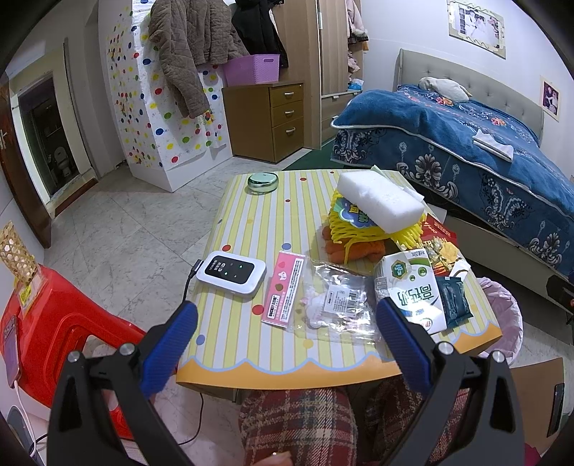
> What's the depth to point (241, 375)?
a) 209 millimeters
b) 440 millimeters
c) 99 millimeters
a
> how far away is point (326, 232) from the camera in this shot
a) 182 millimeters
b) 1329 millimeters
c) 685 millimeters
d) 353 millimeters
d
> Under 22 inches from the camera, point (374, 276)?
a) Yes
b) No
a
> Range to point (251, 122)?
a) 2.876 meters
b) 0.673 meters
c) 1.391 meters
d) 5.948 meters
c
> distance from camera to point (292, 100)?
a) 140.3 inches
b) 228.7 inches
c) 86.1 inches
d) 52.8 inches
d
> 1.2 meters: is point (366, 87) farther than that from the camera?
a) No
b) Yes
b
